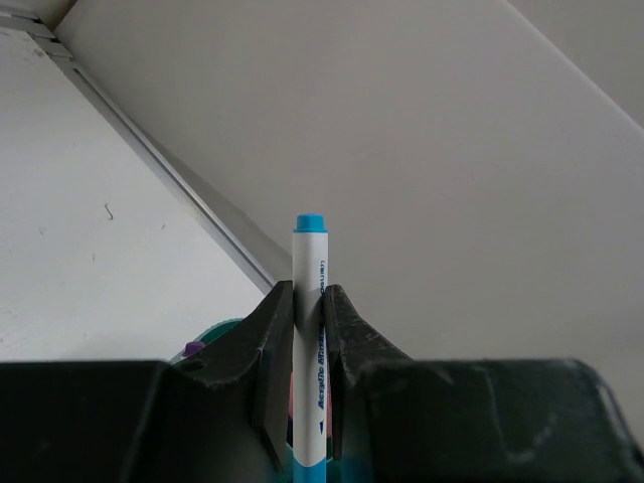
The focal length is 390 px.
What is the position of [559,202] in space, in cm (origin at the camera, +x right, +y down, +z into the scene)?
(28.1, -5.3, 46.7)

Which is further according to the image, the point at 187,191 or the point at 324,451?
the point at 187,191

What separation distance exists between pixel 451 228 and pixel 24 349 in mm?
437

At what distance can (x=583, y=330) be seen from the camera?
20.32 inches

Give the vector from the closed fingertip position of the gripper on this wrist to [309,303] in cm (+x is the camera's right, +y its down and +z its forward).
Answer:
(0.0, 0.4, -0.7)

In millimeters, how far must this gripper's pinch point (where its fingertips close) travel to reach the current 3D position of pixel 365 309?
407

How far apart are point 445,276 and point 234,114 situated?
34.1 cm

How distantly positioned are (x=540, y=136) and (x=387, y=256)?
0.745ft

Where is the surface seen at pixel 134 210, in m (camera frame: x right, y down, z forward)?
(-0.191, -0.037, 0.393)

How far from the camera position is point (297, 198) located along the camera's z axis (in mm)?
516

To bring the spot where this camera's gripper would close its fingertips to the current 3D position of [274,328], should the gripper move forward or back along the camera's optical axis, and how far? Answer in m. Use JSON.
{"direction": "back", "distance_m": 0.052}

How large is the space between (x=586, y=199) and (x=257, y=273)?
40.9 centimetres

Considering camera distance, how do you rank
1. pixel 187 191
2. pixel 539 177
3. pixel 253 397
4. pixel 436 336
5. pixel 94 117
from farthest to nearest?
1. pixel 436 336
2. pixel 187 191
3. pixel 539 177
4. pixel 94 117
5. pixel 253 397

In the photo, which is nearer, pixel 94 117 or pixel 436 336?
pixel 94 117

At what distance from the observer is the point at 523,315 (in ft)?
1.70

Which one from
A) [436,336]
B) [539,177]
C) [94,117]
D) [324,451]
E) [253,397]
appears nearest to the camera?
[253,397]

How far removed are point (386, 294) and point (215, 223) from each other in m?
0.24

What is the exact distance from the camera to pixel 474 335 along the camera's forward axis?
1.747ft

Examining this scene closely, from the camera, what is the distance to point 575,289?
50.0 centimetres

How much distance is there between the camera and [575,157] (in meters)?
0.45

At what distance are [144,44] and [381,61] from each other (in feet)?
0.99

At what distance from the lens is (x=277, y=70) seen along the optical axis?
1.557ft

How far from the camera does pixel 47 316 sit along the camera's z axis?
0.27 metres

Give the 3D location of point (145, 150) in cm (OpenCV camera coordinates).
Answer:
(-22.3, -12.0, 48.6)

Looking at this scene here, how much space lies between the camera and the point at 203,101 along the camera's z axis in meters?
0.50

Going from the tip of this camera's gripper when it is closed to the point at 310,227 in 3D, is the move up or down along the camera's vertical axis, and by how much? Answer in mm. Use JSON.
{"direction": "up", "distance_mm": 23}

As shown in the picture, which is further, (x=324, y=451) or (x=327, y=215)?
(x=327, y=215)
